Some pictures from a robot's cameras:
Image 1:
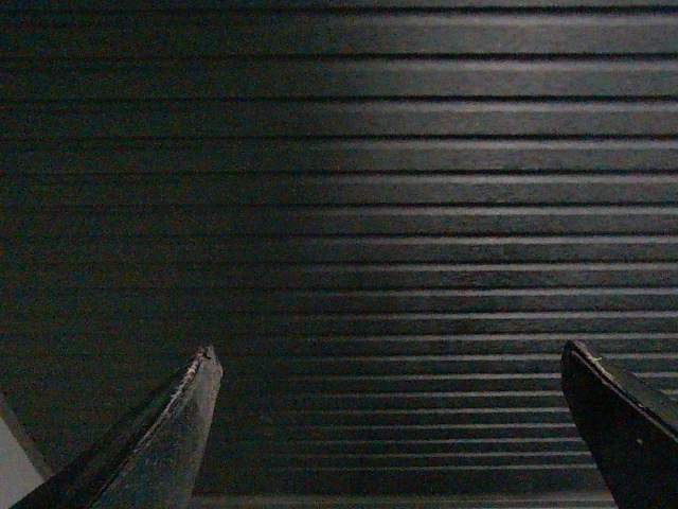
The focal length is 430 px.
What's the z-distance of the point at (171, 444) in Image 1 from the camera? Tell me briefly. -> Maybe 7.1 cm.
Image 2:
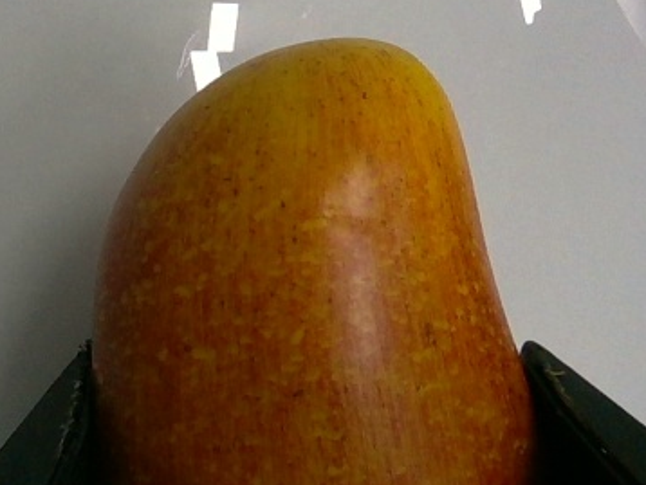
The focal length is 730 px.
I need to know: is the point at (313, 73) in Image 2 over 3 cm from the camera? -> yes
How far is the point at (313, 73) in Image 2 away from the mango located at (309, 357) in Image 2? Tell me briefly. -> approx 3.4 cm
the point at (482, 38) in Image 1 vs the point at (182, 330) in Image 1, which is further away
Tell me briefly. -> The point at (182, 330) in Image 1 lies farther out.
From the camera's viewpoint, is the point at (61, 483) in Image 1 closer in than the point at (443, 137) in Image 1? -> yes
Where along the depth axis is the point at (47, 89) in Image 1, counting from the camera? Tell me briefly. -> The depth is 24.6 cm.
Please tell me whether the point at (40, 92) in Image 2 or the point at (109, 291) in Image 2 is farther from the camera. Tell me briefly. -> That would be the point at (40, 92) in Image 2.
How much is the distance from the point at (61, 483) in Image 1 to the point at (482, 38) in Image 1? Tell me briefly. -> My estimate is 26.3 cm.
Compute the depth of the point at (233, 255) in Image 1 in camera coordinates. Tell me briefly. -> It's roughly 30.1 cm from the lens.
